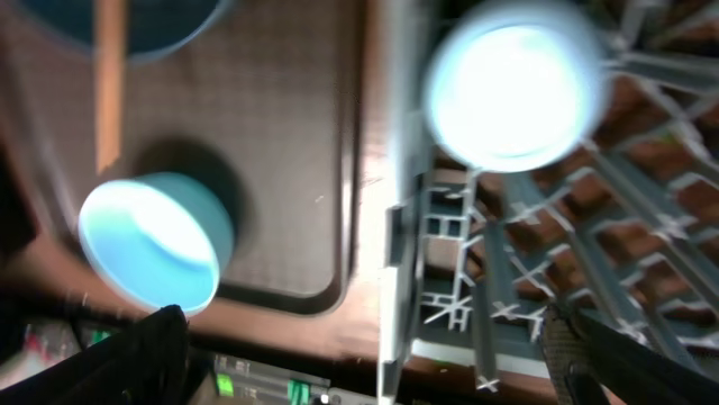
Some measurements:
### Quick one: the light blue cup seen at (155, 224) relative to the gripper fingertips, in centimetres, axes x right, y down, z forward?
-18.0, -1.4, 23.2

